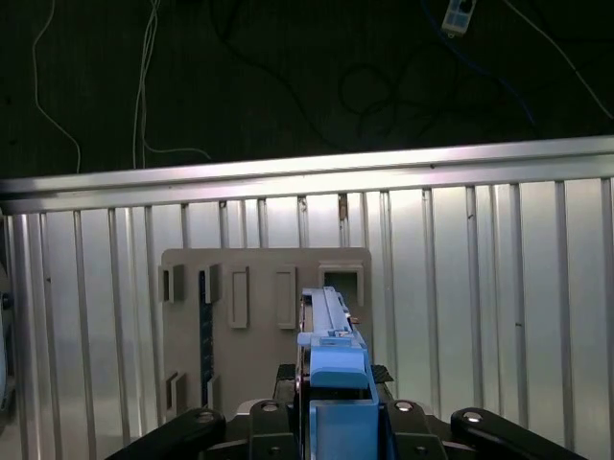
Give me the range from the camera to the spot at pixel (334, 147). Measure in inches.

47.2in

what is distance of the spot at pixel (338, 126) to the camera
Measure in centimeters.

119.5cm

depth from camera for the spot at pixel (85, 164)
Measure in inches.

51.0in

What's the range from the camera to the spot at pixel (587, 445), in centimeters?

34.7cm

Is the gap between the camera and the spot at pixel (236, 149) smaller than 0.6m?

No

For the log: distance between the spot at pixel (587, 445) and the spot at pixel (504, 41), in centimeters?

115.7cm

